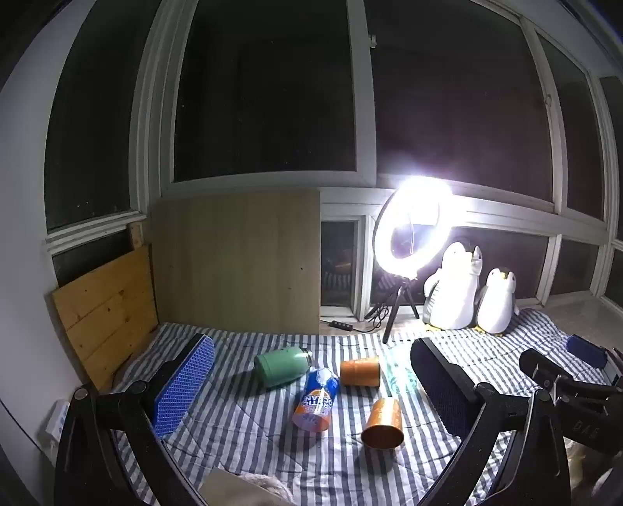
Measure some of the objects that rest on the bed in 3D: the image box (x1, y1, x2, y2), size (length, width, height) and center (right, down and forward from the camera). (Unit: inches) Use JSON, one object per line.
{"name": "orange cup", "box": [361, 397, 404, 450], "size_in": [3.1, 2.9, 2.7], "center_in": [5.1, 11.7, 13.0]}
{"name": "blue and orange bottle", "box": [292, 368, 339, 432], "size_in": [4.3, 2.5, 2.5], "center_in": [0.5, 11.2, 15.3]}
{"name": "orange cup", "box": [340, 357, 380, 387], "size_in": [3.3, 1.4, 2.5], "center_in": [4.1, 10.3, 18.1]}

